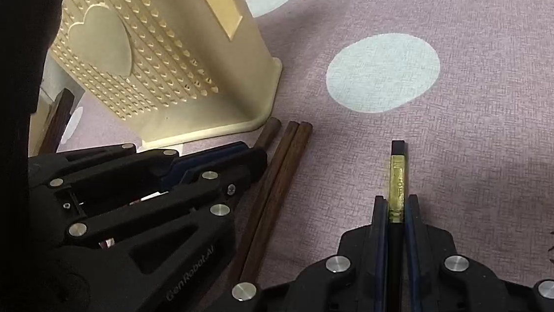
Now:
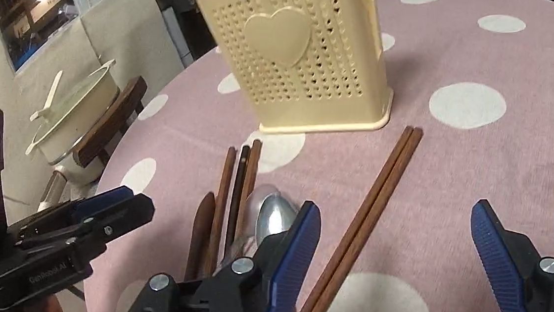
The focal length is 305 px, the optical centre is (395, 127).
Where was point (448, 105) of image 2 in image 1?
[354, 74]
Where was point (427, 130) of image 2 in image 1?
[320, 122]
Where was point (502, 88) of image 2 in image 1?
[435, 37]
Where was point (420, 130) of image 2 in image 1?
[307, 127]
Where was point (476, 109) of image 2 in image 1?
[394, 76]
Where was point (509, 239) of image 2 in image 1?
on the gripper
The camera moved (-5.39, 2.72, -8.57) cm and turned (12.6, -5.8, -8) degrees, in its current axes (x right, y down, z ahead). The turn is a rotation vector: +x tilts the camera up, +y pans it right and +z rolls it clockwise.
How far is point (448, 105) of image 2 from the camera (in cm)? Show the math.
In image 1: (354, 74)
Lens distortion: small
With the camera's turn undone = (354, 74) rotated by (-12.6, 5.8, 8) degrees = (388, 139)
Parallax in x = 388 − 448 = -60 px
Pixels from centre = 388 − 395 = -7 px
Depth = (focal length × move right − pixels from centre × move ahead) ÷ parallax = (305 × (-5.39) − (-7) × (-8.57)) ÷ (-60) = (-1643.95 − 59.99) ÷ (-60) = -1703.94 ÷ (-60) = 28.4 cm
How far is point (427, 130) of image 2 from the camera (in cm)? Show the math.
In image 1: (320, 122)
Lens distortion: small
With the camera's turn undone = (320, 122) rotated by (-12.6, 5.8, 8) degrees = (348, 181)
Parallax in x = 348 − 427 = -79 px
Pixels from centre = 348 − 395 = -47 px
Depth = (focal length × move right − pixels from centre × move ahead) ÷ parallax = (305 × (-5.39) − (-47) × (-8.57)) ÷ (-79) = (-1643.95 − 402.79) ÷ (-79) = -2046.74 ÷ (-79) = 25.9 cm
